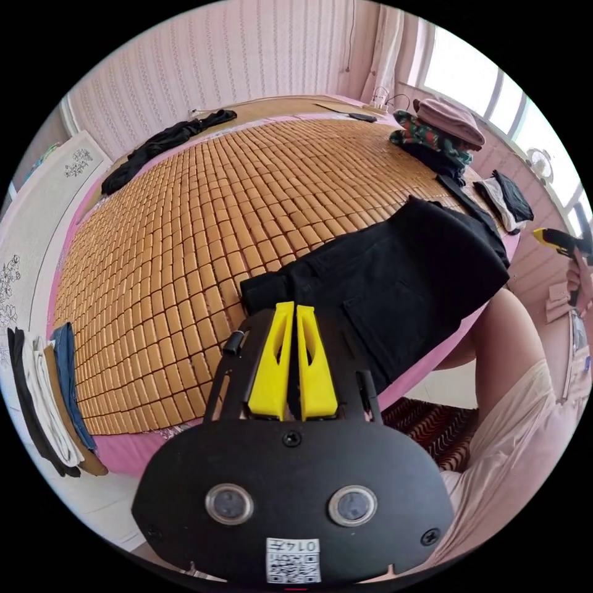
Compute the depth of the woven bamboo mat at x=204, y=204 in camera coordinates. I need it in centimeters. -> Its depth is about 38.2 centimetres.
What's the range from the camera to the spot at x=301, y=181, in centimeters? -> The depth is 41.8 centimetres.
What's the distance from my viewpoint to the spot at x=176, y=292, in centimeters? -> Roughly 29.3 centimetres.
